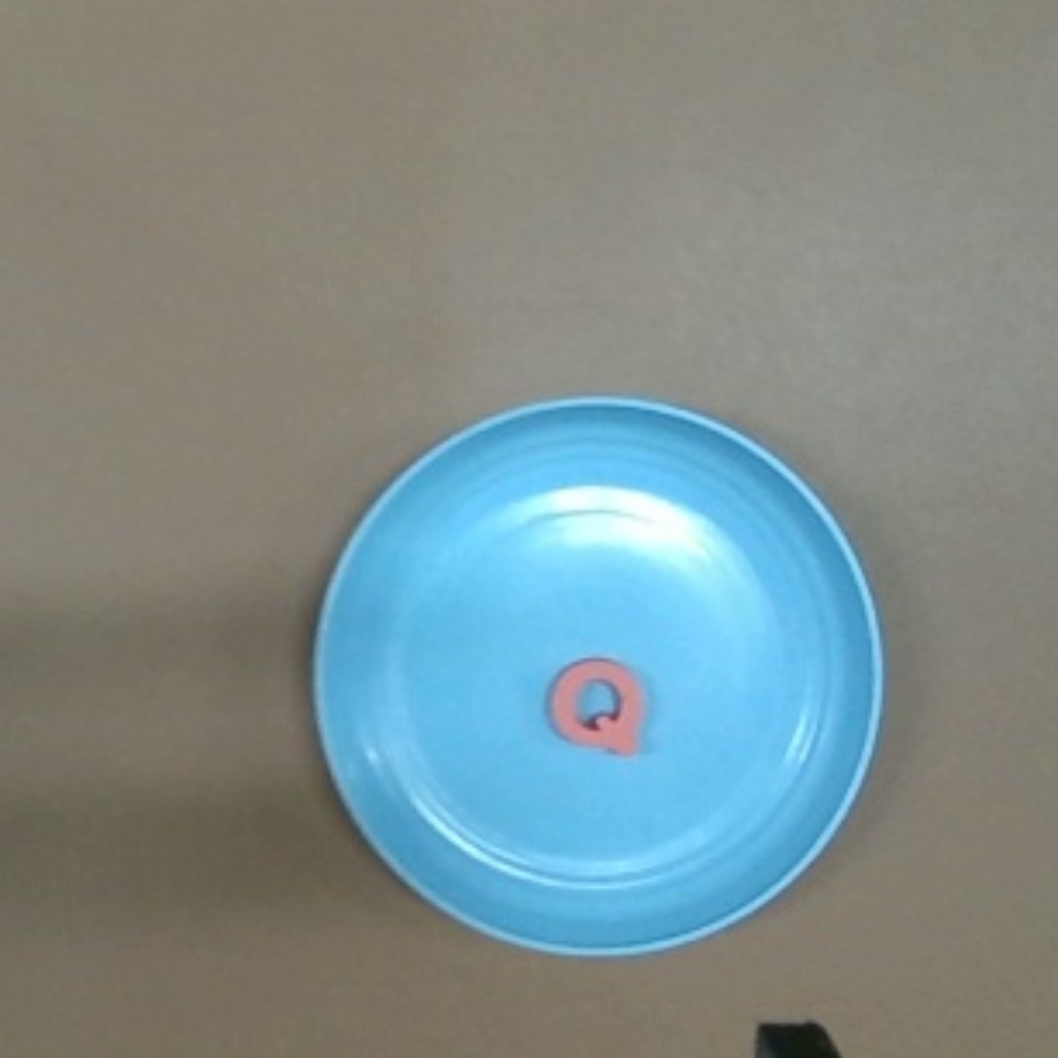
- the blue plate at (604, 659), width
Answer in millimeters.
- 198 mm
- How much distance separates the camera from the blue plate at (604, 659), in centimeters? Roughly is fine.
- 48 cm
